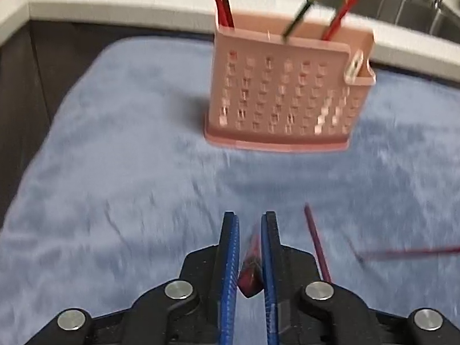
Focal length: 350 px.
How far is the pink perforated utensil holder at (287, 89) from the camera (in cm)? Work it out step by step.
Real size: about 17.6 cm
Edges: (211, 76), (367, 93)
Apparent size = sqrt((367 - 211)^2 + (93 - 76)^2) = 157 px
Depth = focal length * real size / apparent size = 350 * 17.6 / 157 = 39.2 cm
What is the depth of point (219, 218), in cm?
32.8
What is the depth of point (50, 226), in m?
0.28
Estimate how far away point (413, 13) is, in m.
1.02
